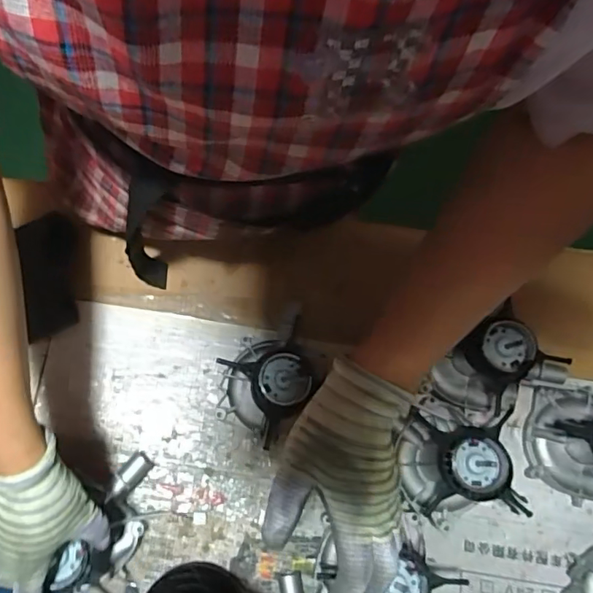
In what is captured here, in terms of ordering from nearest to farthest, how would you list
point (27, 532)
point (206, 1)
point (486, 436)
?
point (206, 1)
point (27, 532)
point (486, 436)

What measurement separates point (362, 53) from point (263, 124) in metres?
0.050

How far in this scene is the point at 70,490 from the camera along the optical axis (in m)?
0.359

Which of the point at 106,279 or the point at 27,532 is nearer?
the point at 27,532

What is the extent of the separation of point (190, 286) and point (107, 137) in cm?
24.3

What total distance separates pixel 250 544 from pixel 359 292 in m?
0.305

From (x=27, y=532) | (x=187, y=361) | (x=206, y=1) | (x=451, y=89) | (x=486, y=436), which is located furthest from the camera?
(x=187, y=361)

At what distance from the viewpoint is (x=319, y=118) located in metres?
0.227

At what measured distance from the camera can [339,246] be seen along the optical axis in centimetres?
61.7

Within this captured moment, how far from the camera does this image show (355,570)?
12.66 inches

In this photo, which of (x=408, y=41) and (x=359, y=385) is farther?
(x=359, y=385)

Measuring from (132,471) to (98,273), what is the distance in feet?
0.766

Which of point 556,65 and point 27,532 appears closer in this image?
point 556,65

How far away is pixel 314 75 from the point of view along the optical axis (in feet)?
0.670

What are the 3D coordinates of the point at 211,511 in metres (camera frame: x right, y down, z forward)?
(-0.096, 0.236, 0.523)

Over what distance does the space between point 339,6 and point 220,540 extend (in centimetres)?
49.9

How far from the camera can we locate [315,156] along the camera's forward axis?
0.260m

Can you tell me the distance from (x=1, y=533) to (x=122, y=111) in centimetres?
32.1

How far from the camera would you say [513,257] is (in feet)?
1.166

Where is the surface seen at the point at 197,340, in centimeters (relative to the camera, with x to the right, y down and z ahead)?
(-12.0, 5.3, 57.4)

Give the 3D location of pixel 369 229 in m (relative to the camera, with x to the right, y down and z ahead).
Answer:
(0.077, -0.074, 0.624)

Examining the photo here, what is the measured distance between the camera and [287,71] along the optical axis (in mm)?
205

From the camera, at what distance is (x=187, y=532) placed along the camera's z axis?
0.512 meters
